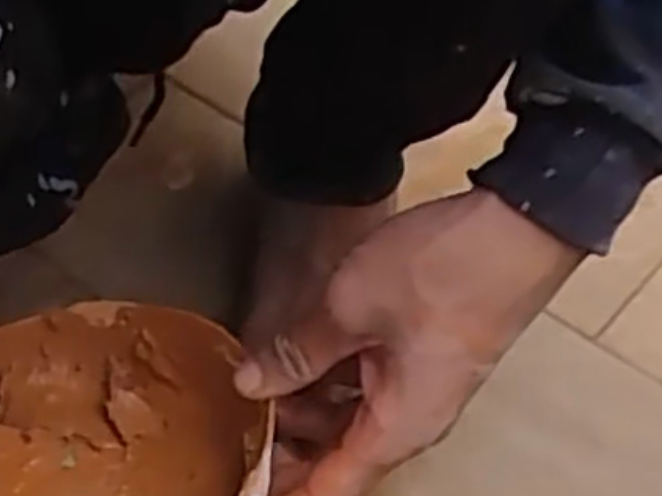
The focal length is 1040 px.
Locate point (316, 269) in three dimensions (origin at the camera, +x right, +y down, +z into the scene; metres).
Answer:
(-0.007, 0.010, 0.476)

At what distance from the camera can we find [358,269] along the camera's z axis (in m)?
0.367

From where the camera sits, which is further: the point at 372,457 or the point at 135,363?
the point at 135,363

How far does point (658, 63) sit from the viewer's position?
1.144 feet

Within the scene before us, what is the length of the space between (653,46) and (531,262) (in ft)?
0.244

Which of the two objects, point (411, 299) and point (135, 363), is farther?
point (135, 363)

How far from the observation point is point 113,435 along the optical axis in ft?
1.486

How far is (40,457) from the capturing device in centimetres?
43.5

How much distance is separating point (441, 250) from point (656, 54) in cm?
8.7

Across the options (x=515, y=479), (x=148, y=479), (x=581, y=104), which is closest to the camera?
(x=581, y=104)

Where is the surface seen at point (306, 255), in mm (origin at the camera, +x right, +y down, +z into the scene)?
(-12, 4, 480)

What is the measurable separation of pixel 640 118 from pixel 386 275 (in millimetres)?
91

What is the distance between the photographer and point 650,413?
0.528 meters

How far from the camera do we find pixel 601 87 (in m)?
0.345

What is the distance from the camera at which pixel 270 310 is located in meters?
0.469

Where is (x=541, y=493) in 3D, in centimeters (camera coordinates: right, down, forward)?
(9.8, 11.6, 49.8)

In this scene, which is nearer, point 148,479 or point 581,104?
point 581,104

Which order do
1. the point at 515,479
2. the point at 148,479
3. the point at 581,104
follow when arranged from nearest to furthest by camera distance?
the point at 581,104
the point at 148,479
the point at 515,479

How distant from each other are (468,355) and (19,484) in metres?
0.198

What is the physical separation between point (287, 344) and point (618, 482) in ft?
0.671

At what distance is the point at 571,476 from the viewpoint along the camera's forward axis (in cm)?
50.5

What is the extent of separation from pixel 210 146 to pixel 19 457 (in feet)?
0.818

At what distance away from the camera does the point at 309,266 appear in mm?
476
